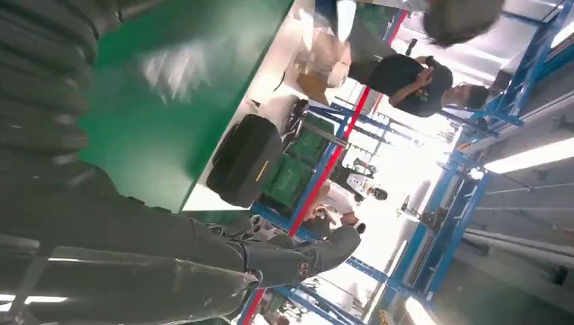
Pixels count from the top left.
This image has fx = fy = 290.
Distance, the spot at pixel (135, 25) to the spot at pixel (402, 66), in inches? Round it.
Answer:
94 inches
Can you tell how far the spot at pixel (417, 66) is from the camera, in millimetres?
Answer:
2367 millimetres
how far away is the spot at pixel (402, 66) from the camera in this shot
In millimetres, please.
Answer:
2396 millimetres
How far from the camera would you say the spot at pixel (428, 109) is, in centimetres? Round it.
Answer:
250 centimetres
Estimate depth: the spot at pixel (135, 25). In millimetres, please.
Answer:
415 millimetres
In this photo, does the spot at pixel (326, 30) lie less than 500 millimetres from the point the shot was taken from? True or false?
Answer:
false
